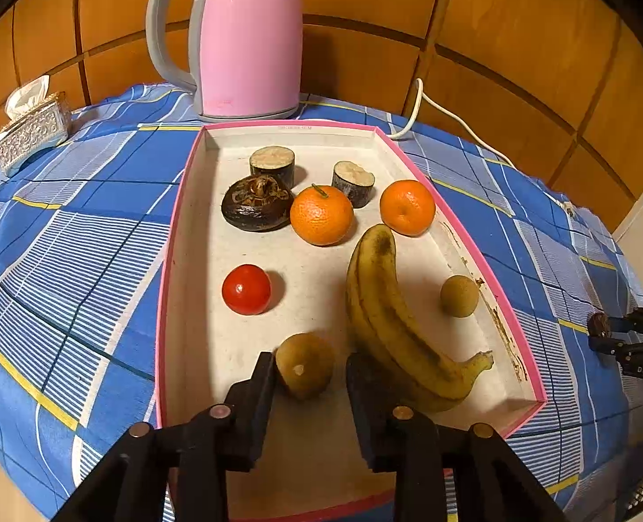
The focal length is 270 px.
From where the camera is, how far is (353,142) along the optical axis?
0.278 meters

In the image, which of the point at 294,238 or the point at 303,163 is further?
the point at 303,163

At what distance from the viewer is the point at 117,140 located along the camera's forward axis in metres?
0.271

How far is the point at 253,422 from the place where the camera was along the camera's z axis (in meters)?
0.069

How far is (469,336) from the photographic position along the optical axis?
6.06 inches

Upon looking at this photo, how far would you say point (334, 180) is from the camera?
206 mm

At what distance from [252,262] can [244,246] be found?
0.050 ft

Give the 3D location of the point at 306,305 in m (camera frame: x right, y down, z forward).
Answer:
(-0.008, 0.025, 0.151)

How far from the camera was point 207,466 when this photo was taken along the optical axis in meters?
0.047

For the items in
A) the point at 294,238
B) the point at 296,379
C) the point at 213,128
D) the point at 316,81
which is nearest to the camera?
the point at 296,379

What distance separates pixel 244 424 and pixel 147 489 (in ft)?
0.119

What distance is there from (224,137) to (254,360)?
223 mm

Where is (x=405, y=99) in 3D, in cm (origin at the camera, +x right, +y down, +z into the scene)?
(15.6, -30.2, 42.3)

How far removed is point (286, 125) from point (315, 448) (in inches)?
10.76

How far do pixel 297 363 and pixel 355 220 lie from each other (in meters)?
0.129

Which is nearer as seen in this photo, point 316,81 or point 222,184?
point 222,184

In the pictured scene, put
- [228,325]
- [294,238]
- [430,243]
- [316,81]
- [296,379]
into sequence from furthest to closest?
[316,81] → [430,243] → [294,238] → [228,325] → [296,379]

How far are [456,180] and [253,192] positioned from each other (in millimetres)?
264

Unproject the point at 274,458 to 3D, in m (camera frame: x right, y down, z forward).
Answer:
(-0.020, 0.086, 0.096)

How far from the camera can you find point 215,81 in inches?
9.88

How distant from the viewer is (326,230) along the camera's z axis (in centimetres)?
16.2

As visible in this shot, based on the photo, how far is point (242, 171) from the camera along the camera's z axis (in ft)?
0.752

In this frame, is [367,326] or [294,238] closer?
[367,326]
